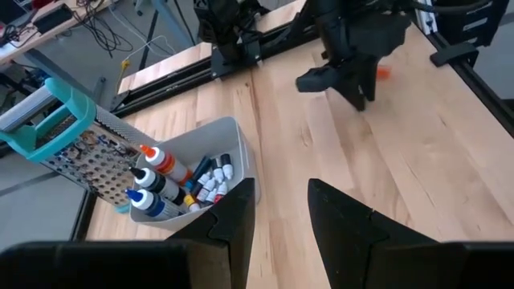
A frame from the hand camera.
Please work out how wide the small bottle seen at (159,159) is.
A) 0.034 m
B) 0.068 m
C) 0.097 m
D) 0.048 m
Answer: A
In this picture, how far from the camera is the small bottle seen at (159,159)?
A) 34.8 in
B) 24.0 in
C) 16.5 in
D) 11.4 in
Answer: C
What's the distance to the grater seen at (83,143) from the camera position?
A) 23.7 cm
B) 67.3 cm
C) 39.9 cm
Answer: C
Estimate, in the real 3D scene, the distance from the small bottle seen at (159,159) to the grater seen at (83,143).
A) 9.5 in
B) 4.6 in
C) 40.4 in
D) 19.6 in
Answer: B
